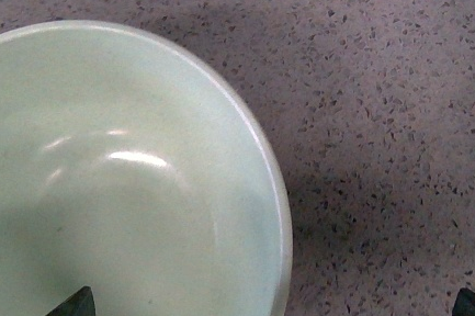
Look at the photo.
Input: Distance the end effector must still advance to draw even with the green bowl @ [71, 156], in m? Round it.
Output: approximately 0.07 meters
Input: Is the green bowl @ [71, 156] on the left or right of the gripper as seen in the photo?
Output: left
